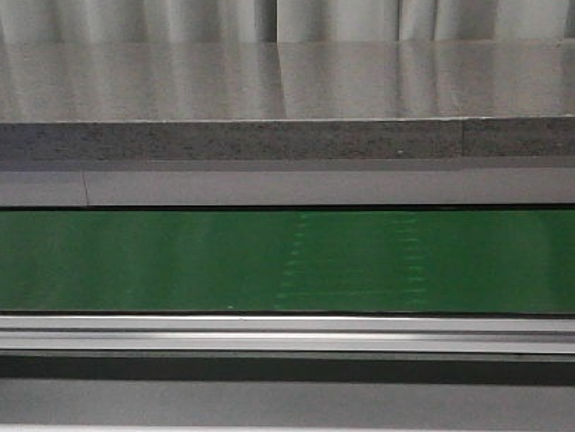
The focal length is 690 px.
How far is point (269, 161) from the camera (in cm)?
68.2
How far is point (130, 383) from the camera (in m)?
0.420
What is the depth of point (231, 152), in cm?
66.8
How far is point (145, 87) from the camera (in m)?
1.333
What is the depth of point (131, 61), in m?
1.292
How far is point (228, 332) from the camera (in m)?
0.367
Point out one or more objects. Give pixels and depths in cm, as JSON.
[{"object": "green conveyor belt", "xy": [501, 261], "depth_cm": 40.5}]
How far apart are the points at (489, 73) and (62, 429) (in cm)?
110.2
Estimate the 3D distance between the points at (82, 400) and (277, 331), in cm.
13.3
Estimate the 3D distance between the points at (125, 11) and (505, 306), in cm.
115.4
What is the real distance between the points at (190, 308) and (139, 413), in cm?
7.7
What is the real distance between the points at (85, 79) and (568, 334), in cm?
126.1
